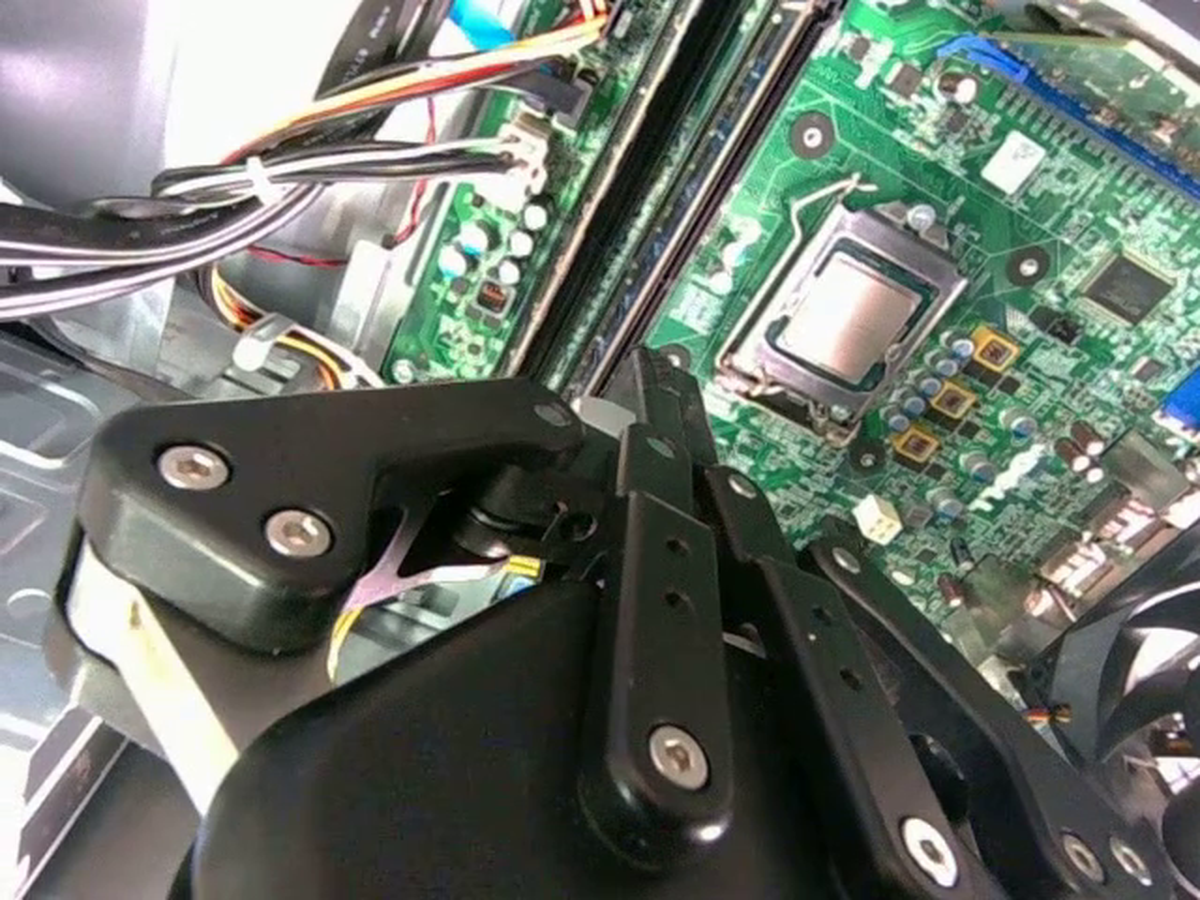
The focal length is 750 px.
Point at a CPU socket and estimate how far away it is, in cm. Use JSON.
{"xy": [855, 295], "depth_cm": 21.3}
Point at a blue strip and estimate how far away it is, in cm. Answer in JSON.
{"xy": [972, 47], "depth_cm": 17.2}
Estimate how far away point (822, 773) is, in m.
0.076
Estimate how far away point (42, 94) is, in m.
0.218
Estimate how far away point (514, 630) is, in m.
0.081
